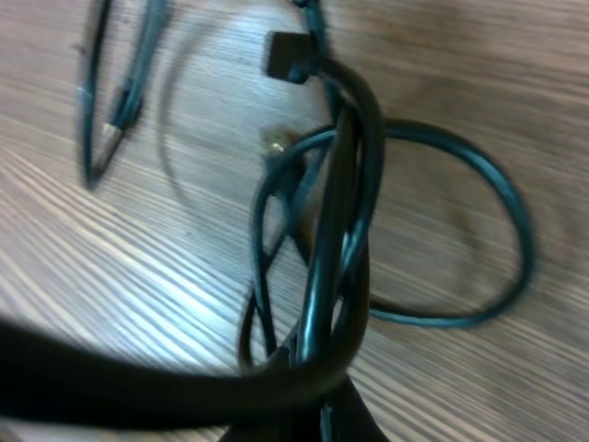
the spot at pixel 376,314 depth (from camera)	17 cm
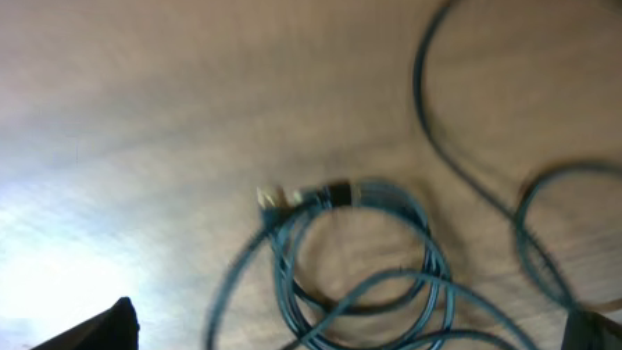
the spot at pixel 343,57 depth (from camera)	32 cm
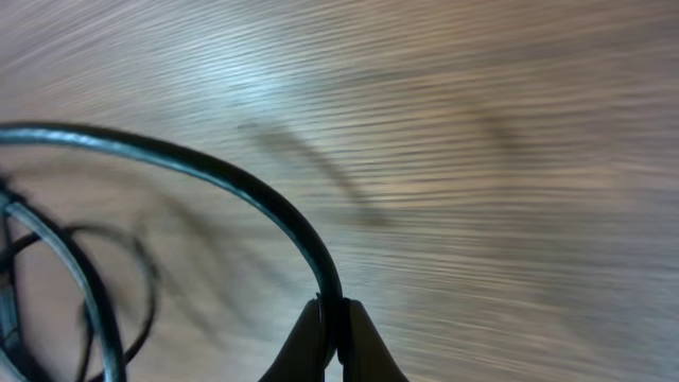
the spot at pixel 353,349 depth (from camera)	7 cm
